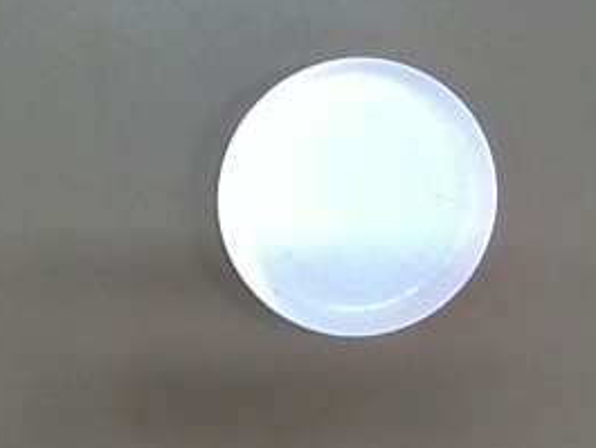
Measure the straight-line distance from pixel [32, 79] to pixel [390, 404]. (in meters) Roughly is fine. Tell me briefly. Answer: Straight-line distance, pixel [32, 79] to pixel [390, 404]: 0.33 metres.
Report the depth value at pixel [230, 61]. (in meters) Roughly is fine. Tell me briefly. Answer: From the viewpoint of this photo, pixel [230, 61] is 0.58 metres away.
I'd like the distance from the camera to pixel [390, 404]. (in meters) Roughly is fine. Tell me briefly. Answer: The depth of pixel [390, 404] is 0.62 metres.
Where along the depth axis is pixel [16, 347], counting from the camera? (in meters) Roughly is fine. Tell me briefly. Answer: Pixel [16, 347] sits 0.59 metres from the camera.
Give me the range from the camera to pixel [32, 79]. (in meters) Roughly is fine. Tell me briefly. Answer: Relative to the camera, pixel [32, 79] sits at a depth of 0.57 metres.
Could you estimate how far pixel [7, 359] is from the camera? (in meters) Roughly is fine. Tell me briefly. Answer: Measured from the camera, pixel [7, 359] is 0.59 metres away.
